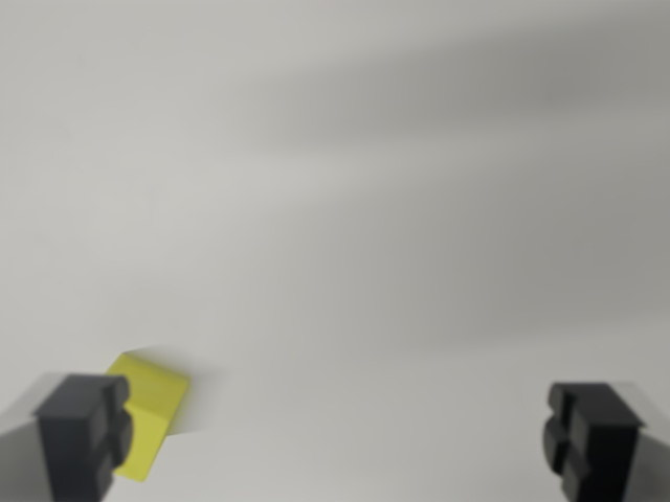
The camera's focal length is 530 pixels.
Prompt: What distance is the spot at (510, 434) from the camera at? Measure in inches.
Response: It's about 16.4 in away.

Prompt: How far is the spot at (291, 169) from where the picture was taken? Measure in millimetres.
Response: Roughly 360 mm from the viewpoint.

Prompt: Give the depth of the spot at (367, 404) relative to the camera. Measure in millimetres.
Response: Roughly 408 mm.

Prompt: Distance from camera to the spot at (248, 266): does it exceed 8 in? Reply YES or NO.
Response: YES

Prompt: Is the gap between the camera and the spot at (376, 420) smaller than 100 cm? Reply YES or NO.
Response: YES

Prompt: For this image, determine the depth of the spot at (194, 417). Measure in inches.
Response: About 16.1 in.

